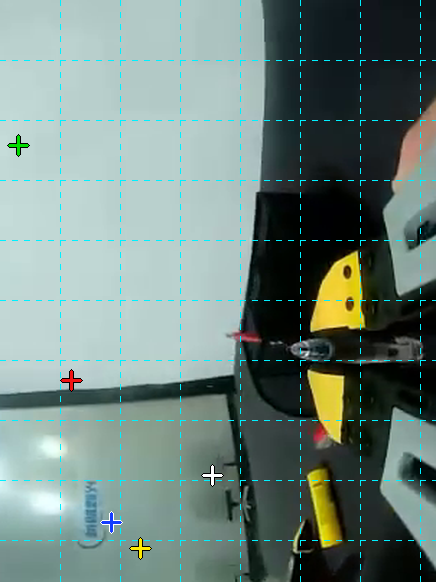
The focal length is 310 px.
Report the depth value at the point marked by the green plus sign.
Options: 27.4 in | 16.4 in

16.4 in

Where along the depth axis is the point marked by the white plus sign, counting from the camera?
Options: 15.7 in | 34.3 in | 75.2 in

34.3 in

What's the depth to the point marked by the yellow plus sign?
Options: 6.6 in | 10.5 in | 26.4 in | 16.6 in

26.4 in

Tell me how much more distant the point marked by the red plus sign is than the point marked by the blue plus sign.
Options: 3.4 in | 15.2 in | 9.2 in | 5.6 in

9.2 in

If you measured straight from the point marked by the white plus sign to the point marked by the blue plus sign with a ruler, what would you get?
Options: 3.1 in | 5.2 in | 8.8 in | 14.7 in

14.7 in

